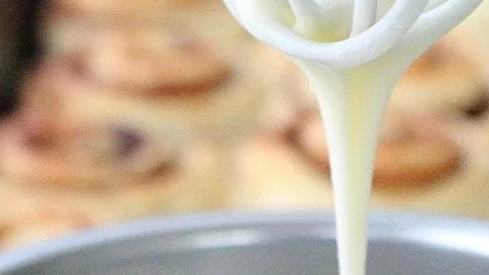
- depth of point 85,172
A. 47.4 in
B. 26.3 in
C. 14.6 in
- B
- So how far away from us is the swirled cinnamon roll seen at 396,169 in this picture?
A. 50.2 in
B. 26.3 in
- B
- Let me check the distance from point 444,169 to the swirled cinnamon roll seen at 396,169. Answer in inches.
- 0.7 in
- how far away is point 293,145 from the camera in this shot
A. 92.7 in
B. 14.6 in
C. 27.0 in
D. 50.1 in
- C
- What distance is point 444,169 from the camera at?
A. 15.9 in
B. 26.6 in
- B
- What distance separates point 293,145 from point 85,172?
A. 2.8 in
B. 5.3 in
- A
